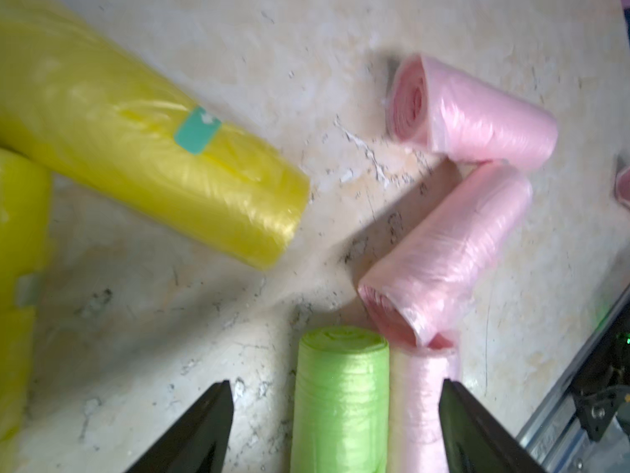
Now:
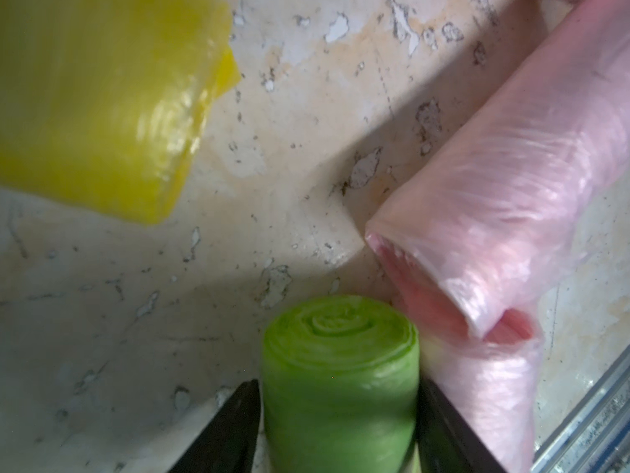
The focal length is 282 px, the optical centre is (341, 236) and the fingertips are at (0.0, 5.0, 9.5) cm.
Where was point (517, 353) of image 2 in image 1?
[442, 355]
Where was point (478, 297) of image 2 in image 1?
[419, 319]
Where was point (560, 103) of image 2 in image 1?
[458, 224]
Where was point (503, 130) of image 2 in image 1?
[431, 234]
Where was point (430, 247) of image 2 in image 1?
[395, 291]
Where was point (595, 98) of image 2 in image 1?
[475, 222]
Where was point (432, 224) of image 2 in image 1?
[396, 279]
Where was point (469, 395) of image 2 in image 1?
[417, 380]
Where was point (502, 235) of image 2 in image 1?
[430, 287]
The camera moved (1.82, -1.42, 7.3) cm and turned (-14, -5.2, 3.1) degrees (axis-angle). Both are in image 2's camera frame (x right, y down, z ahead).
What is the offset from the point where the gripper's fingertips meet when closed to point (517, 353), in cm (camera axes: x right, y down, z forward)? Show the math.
Match in image 1: (442, 355)
Lens distortion: small
Without the rotation = (442, 355) rotated by (14, 5.2, -3.1) degrees = (468, 277)
Parallax in y = 277 − 353 = -76 px
Pixels from centre = 277 − 236 = 41 px
Depth = (focal length × move down − pixels from centre × move ahead) / parallax = (282 × (-1.42) − 41 × 7.3) / (-76) = (-400.44 − 299.3) / (-76) = -699.74 / (-76) = 9.2 cm
Right of the camera ≈ 5.8 cm
Down from the camera ≈ 3.6 cm
Offset = (right, down, depth) − fingertips = (5.8, 3.6, 9.2) − (0.0, 5.0, 9.5) = (5.8, -1.4, -0.3) cm
Between the fingers? no
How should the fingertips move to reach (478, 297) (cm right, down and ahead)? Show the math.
Match in image 1: (419, 319)
Lens distortion: small, but non-square pixels can throw off triangulation
Estimated depth ≈ 7.7 cm
Right of the camera = (x − centre x) × depth / focal length = (478 − 341) × 7.7 / 282 = 3.7 cm
Down from the camera = (y − centre y) × depth / focal length = (297 − 236) × 7.7 / 282 = 1.7 cm
Offset = (right, down, depth) − fingertips = (3.7, 1.7, 7.7) − (0.0, 5.0, 9.5) = (3.7, -3.3, -1.8) cm
Between the fingers? no
